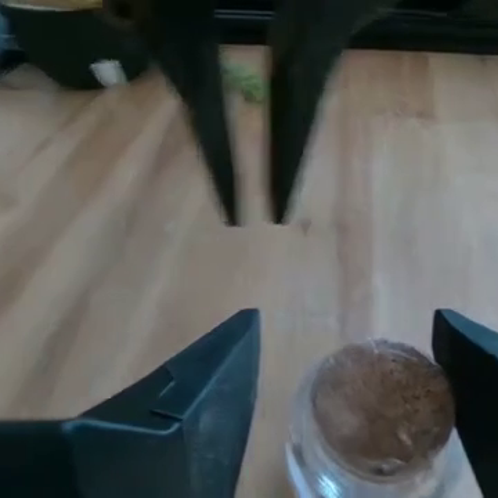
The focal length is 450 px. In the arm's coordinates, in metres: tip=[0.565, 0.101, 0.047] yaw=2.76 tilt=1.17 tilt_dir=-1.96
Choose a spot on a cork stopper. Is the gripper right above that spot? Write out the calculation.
Cork stopper: pixel (383, 407)
Going straight down, the gripper lands at: (337, 432)
Offset right in the picture ≈ 0.005 m
Offset up in the picture ≈ -0.022 m (as if seen from straight overhead; perspective puts the point's pixel above the landing spot)
Picture right, in the arm's axes = (cos(yaw), sin(yaw)) = (cos(2.76), sin(2.76)) = (-0.928, 0.372)
Picture up, in the arm's axes = (-sin(yaw), cos(yaw)) = (-0.372, -0.928)
Move = offset right × picture right + offset up × picture up = 0.005 × (-0.928, 0.372) + (-0.022) × (-0.372, -0.928) = (0.004, 0.022) m
Goal = tip + move = (0.565, 0.101) + (0.004, 0.022) = (0.569, 0.123) m
Distance to move = √(0.004² + 0.022²) = 0.022 m
Lined up (within 0.02 m)? 0.022 ≥ 0.02, so no
